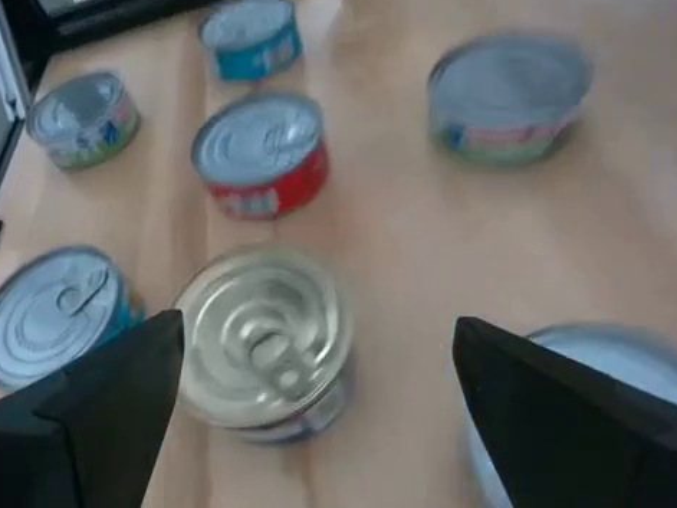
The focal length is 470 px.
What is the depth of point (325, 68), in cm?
37.4
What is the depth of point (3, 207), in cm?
37.0
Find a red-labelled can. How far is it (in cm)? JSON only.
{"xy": [262, 153], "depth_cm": 28.2}
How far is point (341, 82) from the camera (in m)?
0.358
